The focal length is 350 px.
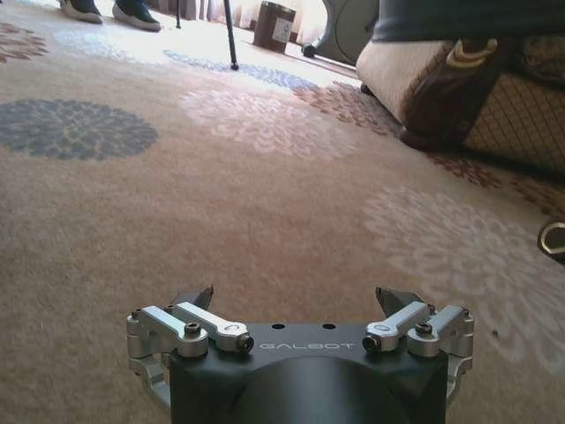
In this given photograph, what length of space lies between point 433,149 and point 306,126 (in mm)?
409

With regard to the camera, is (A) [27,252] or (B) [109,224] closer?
(A) [27,252]

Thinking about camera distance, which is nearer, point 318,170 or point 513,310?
point 513,310

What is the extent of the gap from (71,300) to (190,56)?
4.095ft

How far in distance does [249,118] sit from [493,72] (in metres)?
0.658

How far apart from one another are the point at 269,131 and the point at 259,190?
0.304 meters

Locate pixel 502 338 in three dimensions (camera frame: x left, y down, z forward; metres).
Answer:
(-0.249, 0.139, 0.382)

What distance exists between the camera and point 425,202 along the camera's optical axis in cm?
67.3

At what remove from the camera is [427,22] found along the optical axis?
3.221 ft

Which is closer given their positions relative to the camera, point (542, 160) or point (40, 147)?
point (40, 147)

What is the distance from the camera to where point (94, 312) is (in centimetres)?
27.6

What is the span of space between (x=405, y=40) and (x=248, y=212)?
0.970 m

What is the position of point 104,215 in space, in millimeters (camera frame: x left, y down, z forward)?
(194, 2, 383)

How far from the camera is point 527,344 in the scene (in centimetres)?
38.4

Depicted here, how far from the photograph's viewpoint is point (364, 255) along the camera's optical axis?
45.4 centimetres

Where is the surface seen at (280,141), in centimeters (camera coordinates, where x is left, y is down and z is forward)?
(-0.2, -15.8, 75.2)

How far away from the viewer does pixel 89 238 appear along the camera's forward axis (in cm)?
34.7

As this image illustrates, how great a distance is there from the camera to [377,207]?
0.592 meters

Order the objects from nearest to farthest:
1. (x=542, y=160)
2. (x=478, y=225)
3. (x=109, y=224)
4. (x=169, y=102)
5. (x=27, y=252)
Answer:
(x=27, y=252) < (x=109, y=224) < (x=478, y=225) < (x=169, y=102) < (x=542, y=160)

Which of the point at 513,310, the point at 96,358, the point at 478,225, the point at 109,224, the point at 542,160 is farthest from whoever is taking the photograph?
the point at 542,160

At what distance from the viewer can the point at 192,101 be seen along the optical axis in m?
0.836

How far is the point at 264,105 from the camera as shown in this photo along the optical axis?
3.222 feet

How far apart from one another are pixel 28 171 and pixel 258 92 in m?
0.804
